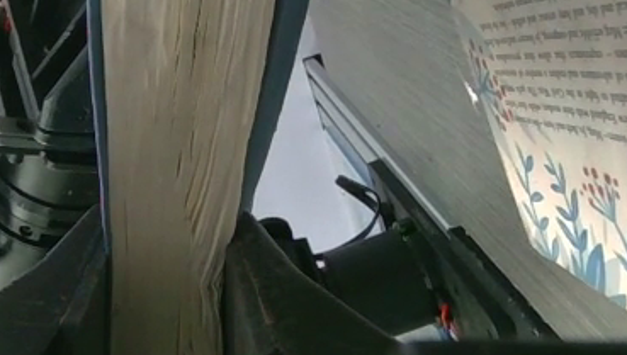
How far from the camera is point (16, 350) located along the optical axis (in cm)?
7.3

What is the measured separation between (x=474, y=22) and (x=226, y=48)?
133 mm

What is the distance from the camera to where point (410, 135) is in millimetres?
453

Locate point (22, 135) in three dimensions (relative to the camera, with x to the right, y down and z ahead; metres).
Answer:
(-0.104, -0.015, 0.250)

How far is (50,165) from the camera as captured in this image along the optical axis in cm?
27.2

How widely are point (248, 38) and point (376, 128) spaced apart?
436 millimetres

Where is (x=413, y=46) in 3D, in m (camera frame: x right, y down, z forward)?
(0.048, -0.065, 0.374)

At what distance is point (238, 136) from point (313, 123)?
64.3cm

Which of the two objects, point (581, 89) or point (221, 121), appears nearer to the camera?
point (221, 121)

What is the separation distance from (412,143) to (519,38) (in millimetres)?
258

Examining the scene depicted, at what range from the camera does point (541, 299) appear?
33.9cm

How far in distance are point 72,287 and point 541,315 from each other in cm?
28.7

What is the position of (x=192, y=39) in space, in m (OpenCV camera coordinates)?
(-0.018, -0.020, 0.105)

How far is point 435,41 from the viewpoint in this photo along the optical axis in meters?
0.34

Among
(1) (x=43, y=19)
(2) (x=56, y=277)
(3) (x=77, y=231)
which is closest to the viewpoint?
(2) (x=56, y=277)

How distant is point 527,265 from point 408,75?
0.393 feet

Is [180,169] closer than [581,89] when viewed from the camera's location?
Yes

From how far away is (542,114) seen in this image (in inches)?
7.95

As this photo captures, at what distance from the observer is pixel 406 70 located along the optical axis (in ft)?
1.32

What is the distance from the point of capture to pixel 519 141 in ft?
0.74

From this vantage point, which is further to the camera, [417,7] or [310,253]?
[310,253]

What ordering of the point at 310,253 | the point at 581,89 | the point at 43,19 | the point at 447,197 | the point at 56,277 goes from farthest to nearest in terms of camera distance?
1. the point at 310,253
2. the point at 447,197
3. the point at 43,19
4. the point at 581,89
5. the point at 56,277

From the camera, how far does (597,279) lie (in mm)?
205
